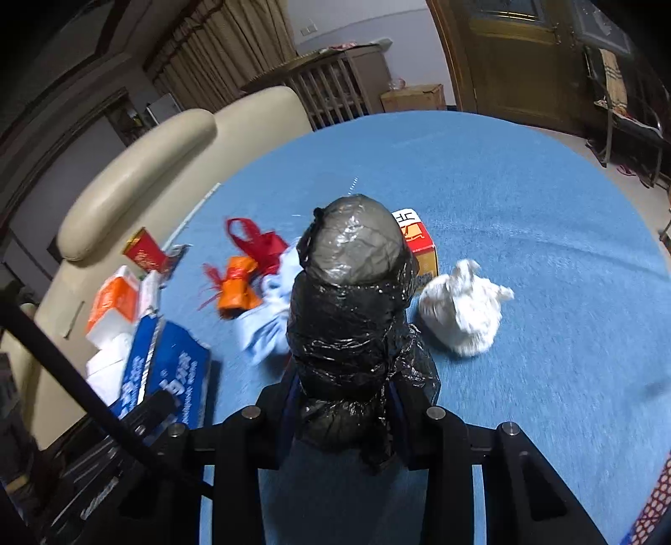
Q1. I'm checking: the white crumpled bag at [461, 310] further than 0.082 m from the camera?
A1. Yep.

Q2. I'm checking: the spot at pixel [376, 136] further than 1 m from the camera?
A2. Nope.

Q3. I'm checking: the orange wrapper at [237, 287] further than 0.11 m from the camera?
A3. Yep.

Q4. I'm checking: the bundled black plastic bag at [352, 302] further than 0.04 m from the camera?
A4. Yep.

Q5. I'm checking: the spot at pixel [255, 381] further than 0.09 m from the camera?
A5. Yep.

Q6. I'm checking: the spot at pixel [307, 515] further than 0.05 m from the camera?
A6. Yep.

